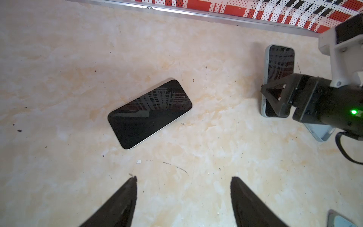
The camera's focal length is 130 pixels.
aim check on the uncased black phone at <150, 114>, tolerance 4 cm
no
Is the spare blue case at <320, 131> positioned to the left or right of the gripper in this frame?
right
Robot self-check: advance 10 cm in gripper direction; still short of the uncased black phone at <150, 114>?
yes
